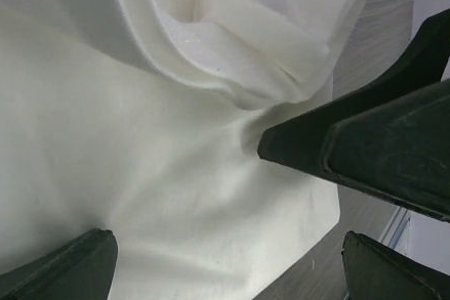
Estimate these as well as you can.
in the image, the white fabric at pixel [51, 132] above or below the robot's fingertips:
above
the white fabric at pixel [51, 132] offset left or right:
left by 5.7 centimeters
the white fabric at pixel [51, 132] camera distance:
13.1 centimeters
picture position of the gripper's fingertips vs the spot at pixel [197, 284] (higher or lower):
higher
